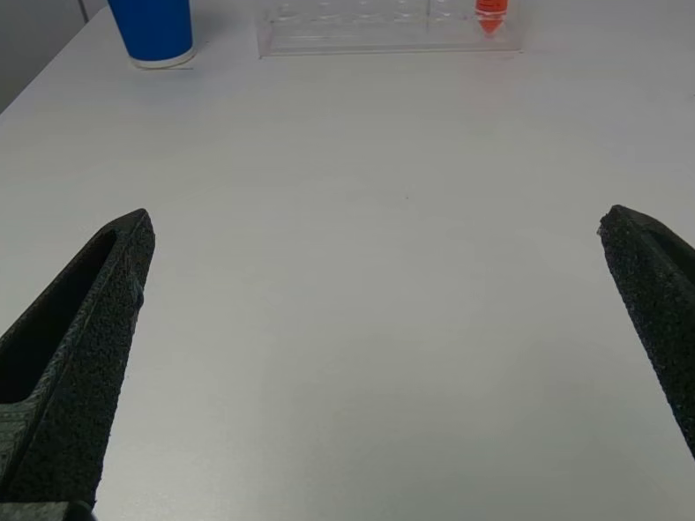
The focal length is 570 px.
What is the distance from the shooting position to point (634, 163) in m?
0.370

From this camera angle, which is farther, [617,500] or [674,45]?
[674,45]

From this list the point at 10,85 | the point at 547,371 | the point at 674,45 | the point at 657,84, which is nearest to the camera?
the point at 547,371

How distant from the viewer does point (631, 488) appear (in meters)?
0.216

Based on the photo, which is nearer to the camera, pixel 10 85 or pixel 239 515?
pixel 239 515

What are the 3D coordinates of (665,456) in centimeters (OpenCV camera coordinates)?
(12.4, 7.6, 22.5)

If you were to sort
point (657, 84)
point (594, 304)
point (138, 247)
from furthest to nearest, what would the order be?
point (657, 84)
point (594, 304)
point (138, 247)

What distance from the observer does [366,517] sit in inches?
8.31

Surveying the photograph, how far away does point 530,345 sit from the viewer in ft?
0.871

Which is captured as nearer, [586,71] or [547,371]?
[547,371]

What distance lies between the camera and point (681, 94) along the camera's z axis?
436 millimetres

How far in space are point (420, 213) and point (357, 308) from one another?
0.083 meters

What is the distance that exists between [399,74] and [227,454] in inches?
13.78

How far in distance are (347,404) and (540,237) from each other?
0.495ft

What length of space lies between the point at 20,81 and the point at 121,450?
72.0 centimetres

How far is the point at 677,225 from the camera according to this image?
32.5 cm

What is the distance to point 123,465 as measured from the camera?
228 millimetres

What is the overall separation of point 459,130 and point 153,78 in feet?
0.891

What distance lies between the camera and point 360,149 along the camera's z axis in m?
0.389

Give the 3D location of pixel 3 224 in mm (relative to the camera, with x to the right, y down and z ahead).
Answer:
(-211, -22, 342)

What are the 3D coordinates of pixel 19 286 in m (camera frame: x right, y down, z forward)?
(-0.176, 0.014, 0.302)

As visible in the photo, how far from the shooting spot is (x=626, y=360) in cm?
25.8

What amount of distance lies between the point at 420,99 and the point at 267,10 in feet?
0.573
